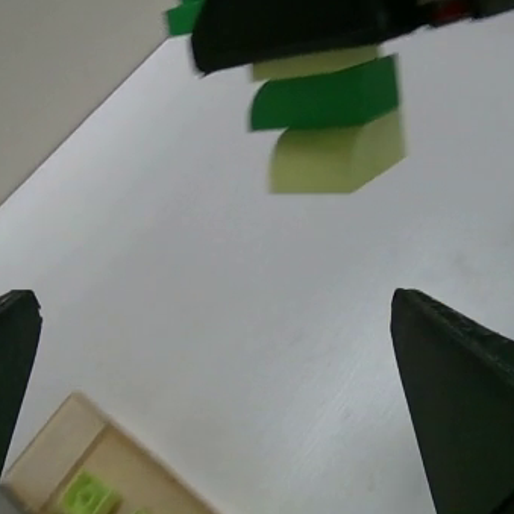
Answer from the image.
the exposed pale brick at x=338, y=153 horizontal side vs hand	right
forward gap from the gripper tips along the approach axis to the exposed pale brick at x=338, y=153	6.3 centimeters
